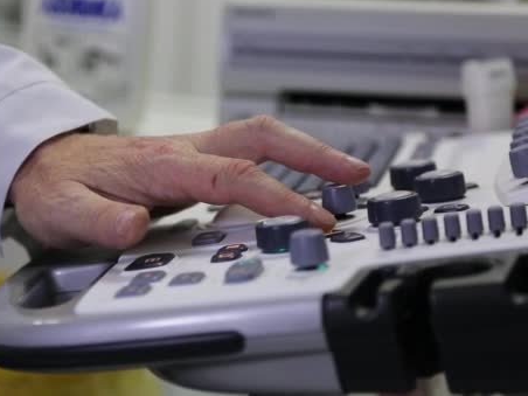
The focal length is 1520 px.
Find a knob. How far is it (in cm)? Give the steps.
Position in the image: (394, 207)
Opposite edges: (368, 212), (421, 203)
Size in pixels = √((421 - 368)² + (212 - 203)²) = 54 px
Actual size ≈ 2.5 cm
Depth = focal length · actual size / size in pixels = 1520 · 2.5 / 54 = 70.4 cm
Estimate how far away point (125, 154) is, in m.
0.803
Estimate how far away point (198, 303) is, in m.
0.634
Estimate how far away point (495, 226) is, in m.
0.667
